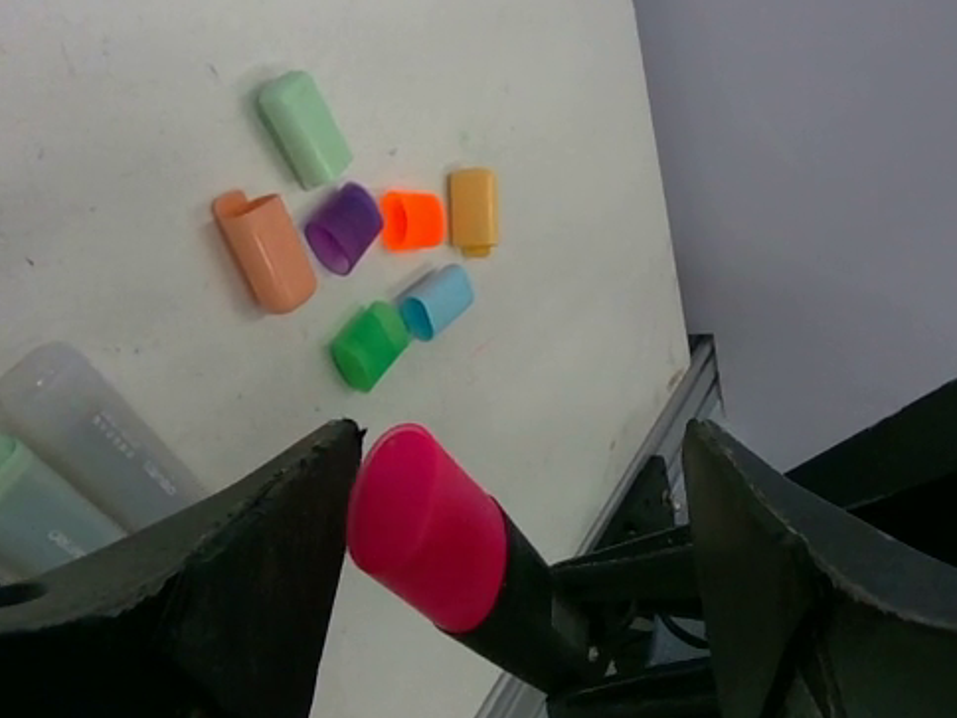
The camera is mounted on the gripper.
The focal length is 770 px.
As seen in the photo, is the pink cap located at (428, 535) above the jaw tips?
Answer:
no
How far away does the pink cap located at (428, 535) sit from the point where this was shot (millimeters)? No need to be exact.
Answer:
about 122 mm
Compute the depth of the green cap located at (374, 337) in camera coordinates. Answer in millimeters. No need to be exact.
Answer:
about 322 mm
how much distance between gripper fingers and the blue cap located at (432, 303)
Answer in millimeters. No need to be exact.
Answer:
about 215 mm
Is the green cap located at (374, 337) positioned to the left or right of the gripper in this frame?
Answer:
left
